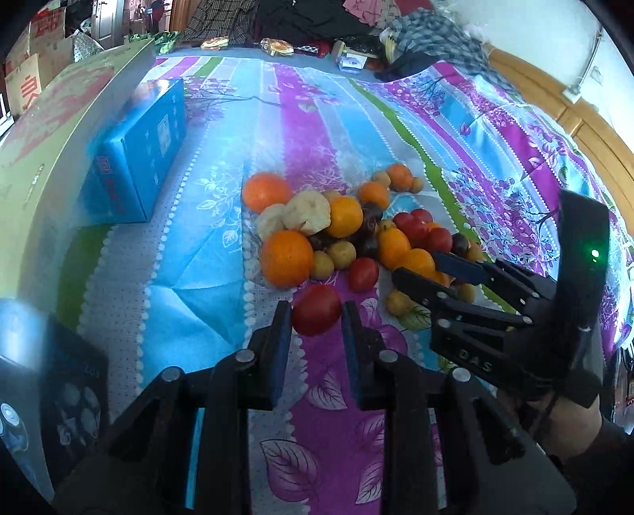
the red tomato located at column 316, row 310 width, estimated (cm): 2.8
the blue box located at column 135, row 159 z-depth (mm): 137
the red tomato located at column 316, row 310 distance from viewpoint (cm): 11.4
